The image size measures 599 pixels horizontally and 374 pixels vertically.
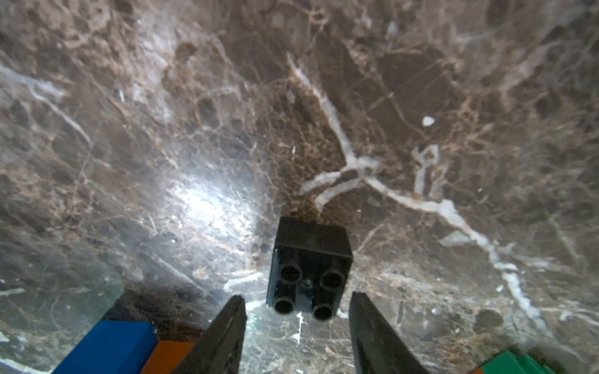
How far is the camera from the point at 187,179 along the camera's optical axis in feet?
0.305

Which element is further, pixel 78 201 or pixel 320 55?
pixel 78 201

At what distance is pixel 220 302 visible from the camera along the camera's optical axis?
0.119 meters

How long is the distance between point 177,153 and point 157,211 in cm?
3.0

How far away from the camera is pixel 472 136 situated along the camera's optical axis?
3.26 inches

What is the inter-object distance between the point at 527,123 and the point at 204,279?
0.523 feet

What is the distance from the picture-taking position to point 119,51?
0.076 m

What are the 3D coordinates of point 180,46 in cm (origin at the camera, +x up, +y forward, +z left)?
(4.7, 7.5, 4.3)

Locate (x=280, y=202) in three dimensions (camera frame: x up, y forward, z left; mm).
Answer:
(-7, 96, 9)

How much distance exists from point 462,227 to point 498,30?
7.3 cm

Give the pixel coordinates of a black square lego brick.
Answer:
[309,268]

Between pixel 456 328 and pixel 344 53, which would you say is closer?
pixel 344 53

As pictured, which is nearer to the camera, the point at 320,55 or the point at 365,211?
the point at 320,55

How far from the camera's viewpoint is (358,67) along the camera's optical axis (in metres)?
0.076

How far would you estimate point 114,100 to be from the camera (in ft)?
0.270

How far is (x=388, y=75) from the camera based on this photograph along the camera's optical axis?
76mm

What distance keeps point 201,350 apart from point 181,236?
0.180 feet

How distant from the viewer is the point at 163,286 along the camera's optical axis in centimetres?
11.6
